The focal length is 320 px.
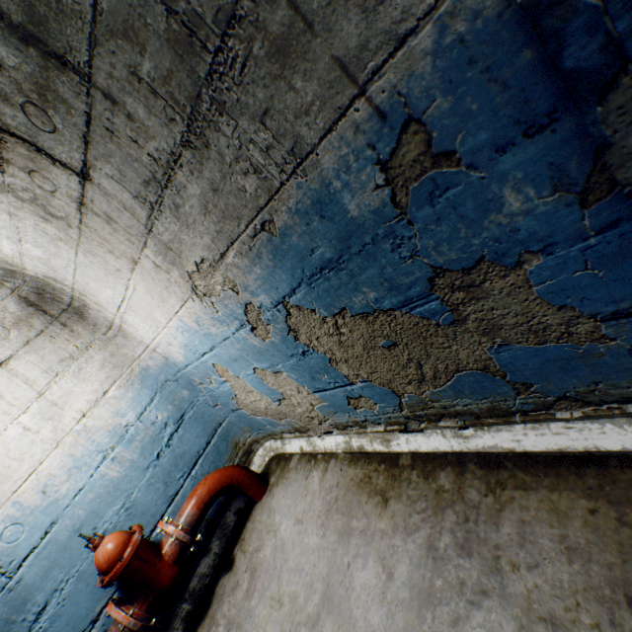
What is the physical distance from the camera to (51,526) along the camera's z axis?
7.24 ft

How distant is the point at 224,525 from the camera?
281 cm

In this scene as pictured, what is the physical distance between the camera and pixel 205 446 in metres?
2.97

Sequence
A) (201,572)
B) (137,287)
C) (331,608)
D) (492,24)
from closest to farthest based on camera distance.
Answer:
1. (492,24)
2. (331,608)
3. (137,287)
4. (201,572)

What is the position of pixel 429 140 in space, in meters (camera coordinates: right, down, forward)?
(0.29, -0.45, 0.81)

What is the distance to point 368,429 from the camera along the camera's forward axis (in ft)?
7.05

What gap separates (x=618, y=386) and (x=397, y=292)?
2.76ft

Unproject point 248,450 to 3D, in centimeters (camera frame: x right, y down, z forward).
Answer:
(-68, 136, 319)

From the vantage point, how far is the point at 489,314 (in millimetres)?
1116

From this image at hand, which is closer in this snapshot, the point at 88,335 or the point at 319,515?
the point at 319,515

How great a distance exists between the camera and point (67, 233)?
5.89 feet

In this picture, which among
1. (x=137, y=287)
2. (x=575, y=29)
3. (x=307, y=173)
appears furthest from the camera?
(x=137, y=287)

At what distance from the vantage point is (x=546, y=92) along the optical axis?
2.18ft

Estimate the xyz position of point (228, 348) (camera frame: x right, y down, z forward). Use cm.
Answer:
(-58, 21, 211)

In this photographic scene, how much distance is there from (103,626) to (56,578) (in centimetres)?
48

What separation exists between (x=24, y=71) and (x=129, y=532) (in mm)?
2699

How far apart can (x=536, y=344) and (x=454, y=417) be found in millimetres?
687

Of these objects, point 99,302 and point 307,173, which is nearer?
point 307,173

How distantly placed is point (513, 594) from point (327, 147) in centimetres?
172

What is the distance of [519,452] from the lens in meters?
1.49

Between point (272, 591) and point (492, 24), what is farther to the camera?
point (272, 591)

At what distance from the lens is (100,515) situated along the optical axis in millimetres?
2375

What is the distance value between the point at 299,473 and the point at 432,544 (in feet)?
4.51
